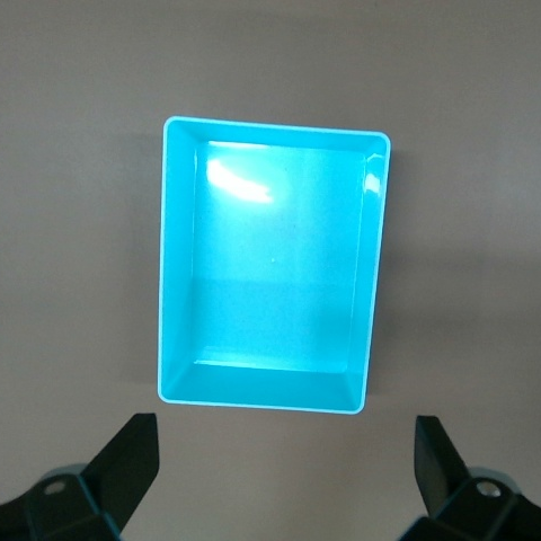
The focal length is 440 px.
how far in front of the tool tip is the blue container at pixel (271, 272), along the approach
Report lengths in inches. 16.8 inches.
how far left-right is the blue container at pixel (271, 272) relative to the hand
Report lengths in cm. 4.7 centimeters left.
